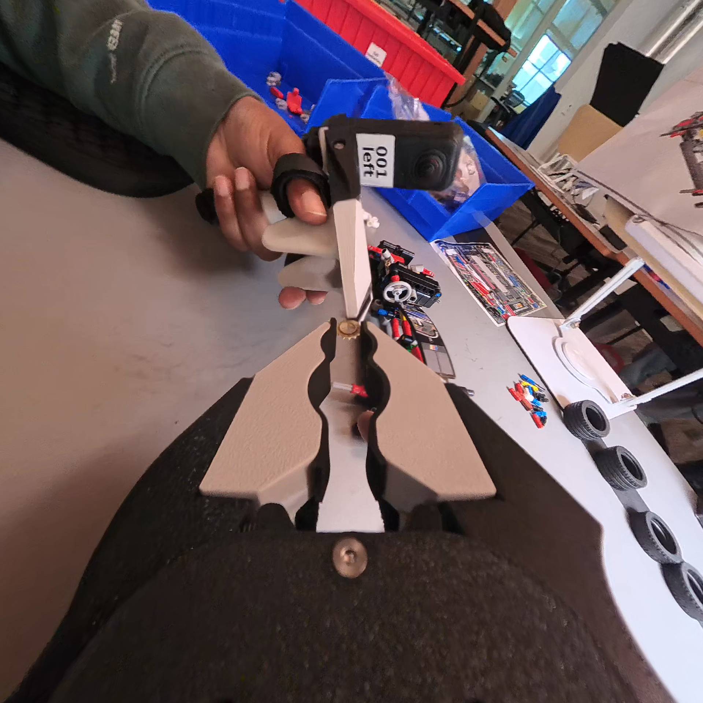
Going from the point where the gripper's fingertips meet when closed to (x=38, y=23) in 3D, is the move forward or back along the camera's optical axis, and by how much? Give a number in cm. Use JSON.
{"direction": "forward", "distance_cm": 4.6}

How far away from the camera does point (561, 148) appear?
1.740 metres

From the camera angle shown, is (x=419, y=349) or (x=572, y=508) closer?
(x=572, y=508)

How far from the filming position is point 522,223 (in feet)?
11.461

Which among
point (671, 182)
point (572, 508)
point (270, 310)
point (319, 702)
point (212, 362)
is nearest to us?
point (319, 702)

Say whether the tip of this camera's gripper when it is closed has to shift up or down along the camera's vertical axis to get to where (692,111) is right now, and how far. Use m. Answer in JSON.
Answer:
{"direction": "up", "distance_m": 0.267}

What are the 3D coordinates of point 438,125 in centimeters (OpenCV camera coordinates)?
(6.3, -16.5, 21.5)

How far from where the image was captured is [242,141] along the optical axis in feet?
0.649

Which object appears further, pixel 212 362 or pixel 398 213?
pixel 398 213

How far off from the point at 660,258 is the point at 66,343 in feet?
1.725

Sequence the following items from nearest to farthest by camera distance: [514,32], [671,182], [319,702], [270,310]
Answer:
1. [319,702]
2. [270,310]
3. [671,182]
4. [514,32]

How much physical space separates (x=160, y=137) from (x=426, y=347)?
0.250 metres

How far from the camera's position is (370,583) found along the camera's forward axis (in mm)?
47

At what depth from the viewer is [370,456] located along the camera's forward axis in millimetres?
75

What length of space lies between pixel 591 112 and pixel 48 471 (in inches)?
93.49

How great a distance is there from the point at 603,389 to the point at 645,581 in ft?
0.781

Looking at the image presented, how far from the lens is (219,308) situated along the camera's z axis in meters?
0.219

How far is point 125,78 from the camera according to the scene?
7.99 inches

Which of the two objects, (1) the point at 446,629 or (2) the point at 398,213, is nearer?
(1) the point at 446,629

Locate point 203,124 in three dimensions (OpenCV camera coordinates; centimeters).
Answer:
(-10.1, -15.6, 20.3)

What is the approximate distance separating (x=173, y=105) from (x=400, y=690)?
0.298m

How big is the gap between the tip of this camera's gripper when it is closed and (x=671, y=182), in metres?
0.439

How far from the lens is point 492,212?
54.1cm

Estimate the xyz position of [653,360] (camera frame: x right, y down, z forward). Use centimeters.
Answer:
(165.2, 5.1, 161.2)

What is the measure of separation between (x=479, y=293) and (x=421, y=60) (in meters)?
0.592

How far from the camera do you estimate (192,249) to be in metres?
0.238

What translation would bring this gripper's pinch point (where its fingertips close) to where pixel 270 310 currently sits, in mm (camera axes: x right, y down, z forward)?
(-66, -19, 87)
